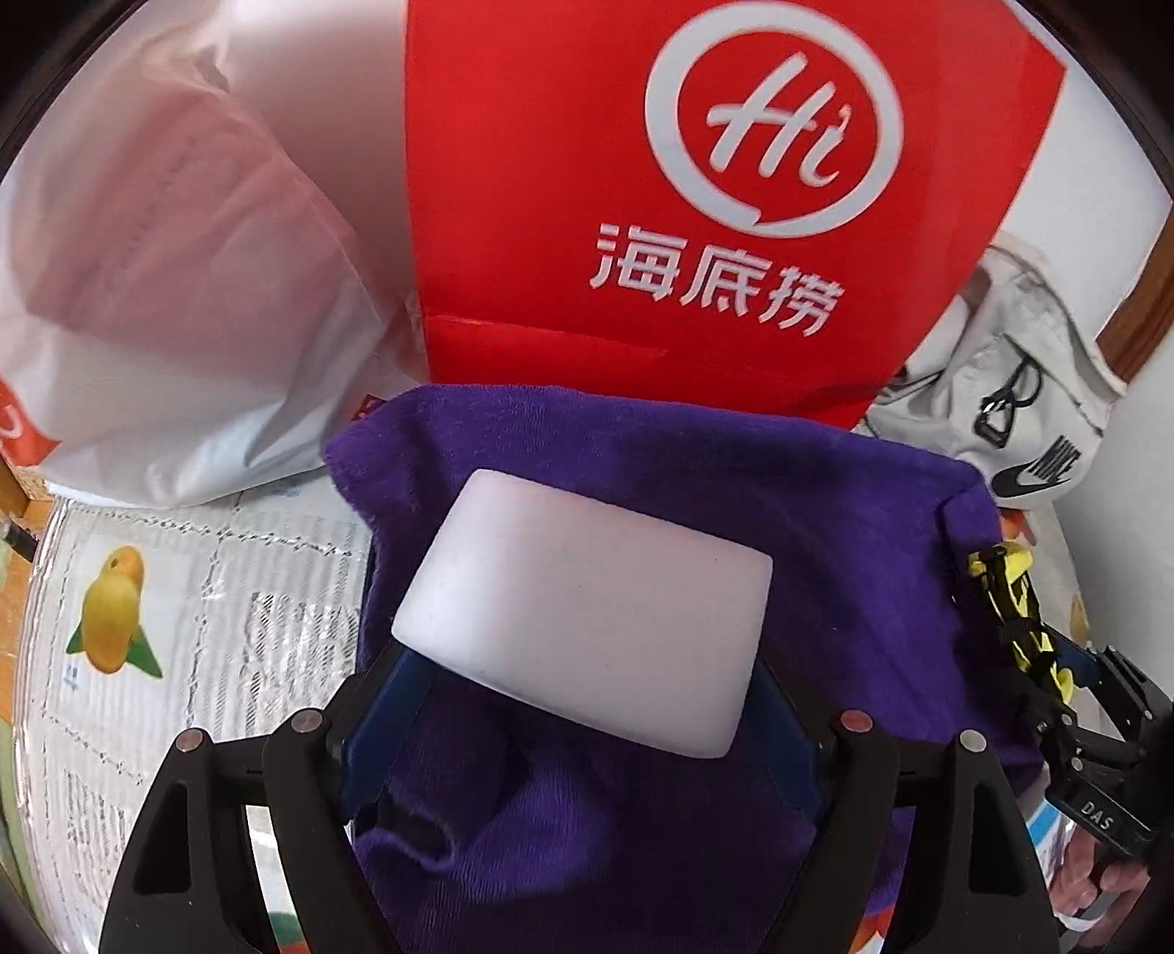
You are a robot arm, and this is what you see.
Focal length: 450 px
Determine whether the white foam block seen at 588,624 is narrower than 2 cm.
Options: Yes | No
No
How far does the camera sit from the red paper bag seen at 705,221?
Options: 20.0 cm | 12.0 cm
12.0 cm
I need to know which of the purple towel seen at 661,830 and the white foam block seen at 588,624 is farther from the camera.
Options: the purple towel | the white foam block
the purple towel
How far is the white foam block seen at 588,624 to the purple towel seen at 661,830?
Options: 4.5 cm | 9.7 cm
9.7 cm
